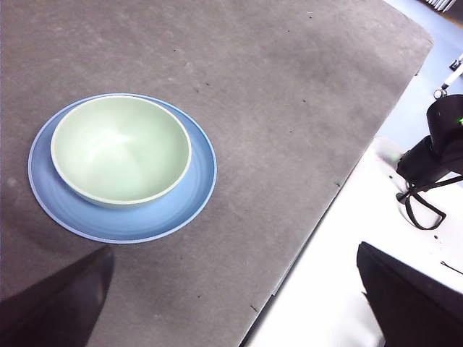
> For a 7 centimetres opening, is the green bowl narrow enough?
Nope
> Find the distance between the green bowl and the camera. Round it. Spell it out.
Forty centimetres
> the depth at the blue plate? Round it. Spell it out.
Thirty-seven centimetres
